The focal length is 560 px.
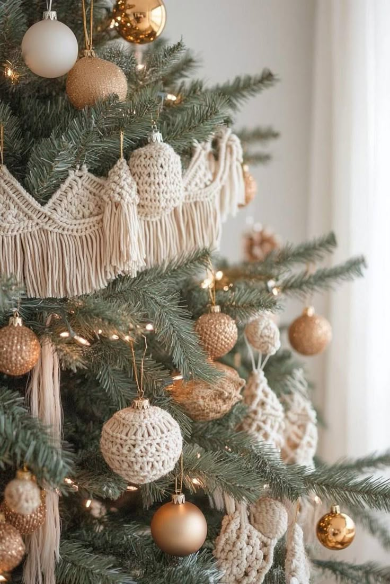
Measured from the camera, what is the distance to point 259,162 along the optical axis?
1.07m

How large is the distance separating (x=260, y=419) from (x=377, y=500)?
0.60 ft

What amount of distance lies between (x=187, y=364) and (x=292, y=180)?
3.24 ft

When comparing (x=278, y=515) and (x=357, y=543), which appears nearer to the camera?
(x=278, y=515)

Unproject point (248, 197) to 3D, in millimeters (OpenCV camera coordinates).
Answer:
(86, -152, 897)

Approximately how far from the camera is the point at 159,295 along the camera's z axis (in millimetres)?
664

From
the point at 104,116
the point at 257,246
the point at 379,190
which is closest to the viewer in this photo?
the point at 104,116

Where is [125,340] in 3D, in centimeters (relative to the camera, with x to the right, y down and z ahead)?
(-8, 6, 68)

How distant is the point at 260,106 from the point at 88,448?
3.55 feet

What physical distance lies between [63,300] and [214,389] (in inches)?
8.7

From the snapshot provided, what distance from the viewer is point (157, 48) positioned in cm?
84

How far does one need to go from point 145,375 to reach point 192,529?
187mm

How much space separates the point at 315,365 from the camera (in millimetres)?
1480

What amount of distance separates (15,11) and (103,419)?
0.52 m

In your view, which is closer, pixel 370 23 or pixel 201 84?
pixel 201 84

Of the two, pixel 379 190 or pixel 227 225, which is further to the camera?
pixel 227 225

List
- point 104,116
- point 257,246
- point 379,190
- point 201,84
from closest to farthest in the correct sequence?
point 104,116, point 201,84, point 379,190, point 257,246

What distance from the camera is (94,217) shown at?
2.15ft

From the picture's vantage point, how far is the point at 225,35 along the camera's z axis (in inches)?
56.1

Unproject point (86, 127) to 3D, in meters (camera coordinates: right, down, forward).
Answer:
(-0.12, -0.18, 0.62)

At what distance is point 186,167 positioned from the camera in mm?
782

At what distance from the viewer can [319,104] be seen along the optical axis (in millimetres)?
1392

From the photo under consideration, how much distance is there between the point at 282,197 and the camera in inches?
60.0
